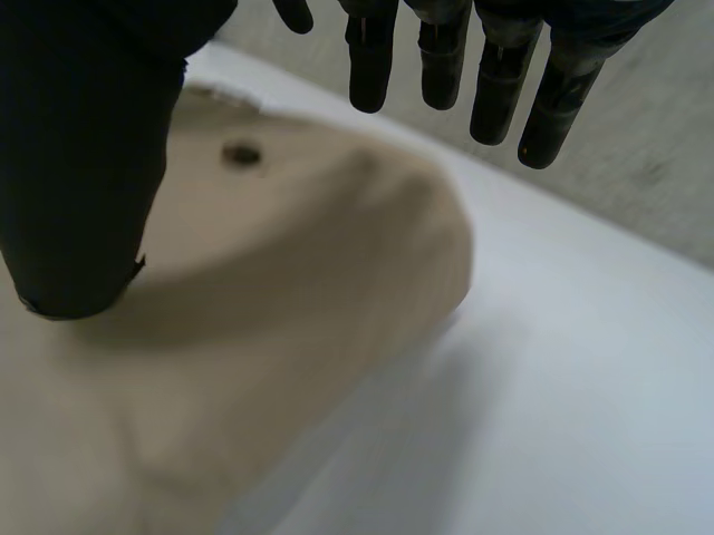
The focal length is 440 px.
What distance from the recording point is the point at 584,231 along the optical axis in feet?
1.556

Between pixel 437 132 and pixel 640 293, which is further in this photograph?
pixel 437 132

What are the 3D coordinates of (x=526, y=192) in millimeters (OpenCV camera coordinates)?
(215, -89, 545)

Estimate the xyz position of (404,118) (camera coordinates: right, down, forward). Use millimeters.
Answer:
(77, -220, 665)

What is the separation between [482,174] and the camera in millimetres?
558

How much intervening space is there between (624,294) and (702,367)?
0.079m

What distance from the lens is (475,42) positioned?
573 mm

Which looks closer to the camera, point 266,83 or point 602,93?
point 602,93

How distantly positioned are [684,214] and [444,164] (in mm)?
275

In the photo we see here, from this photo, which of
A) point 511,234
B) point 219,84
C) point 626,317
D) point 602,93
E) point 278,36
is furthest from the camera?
point 278,36

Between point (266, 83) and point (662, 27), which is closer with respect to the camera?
point (662, 27)

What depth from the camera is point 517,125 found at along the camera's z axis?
571 millimetres

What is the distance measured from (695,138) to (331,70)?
1.666 feet

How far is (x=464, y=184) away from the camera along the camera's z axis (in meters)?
0.501

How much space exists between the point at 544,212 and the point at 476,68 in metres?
0.228

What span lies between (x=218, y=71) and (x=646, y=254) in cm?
61.7

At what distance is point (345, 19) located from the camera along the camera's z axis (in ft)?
2.224

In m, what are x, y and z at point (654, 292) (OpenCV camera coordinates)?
(0.267, 0.025, 0.386)

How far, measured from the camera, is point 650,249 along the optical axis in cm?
49.9

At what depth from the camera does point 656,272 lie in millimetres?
435

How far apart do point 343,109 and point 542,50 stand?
0.910 feet

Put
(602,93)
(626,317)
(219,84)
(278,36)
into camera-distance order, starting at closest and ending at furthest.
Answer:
(626,317)
(602,93)
(219,84)
(278,36)

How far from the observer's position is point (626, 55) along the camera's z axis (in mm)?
482
